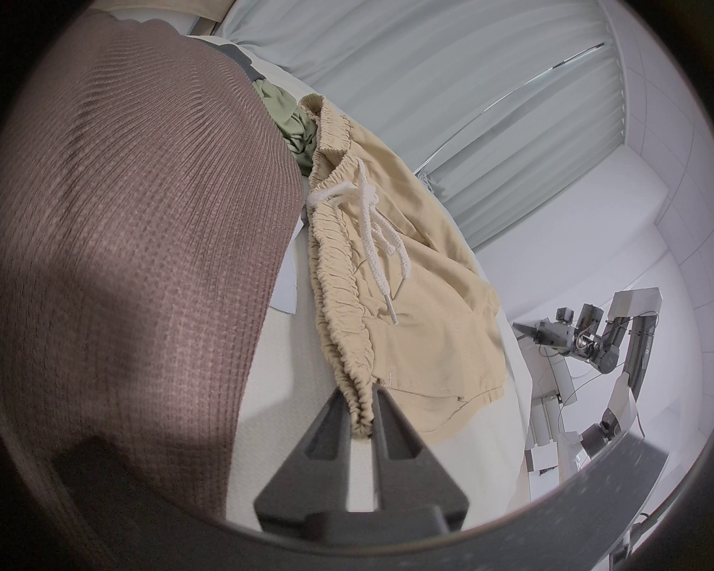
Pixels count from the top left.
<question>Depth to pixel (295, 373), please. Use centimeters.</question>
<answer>7.8cm.</answer>
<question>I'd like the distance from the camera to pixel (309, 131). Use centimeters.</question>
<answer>15.0cm.</answer>
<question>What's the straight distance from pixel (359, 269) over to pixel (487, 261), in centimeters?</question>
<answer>232.9cm.</answer>
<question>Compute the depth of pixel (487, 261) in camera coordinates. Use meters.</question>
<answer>1.908m.</answer>
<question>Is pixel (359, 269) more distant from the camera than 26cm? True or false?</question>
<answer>False.</answer>
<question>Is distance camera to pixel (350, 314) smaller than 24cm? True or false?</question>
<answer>True.</answer>
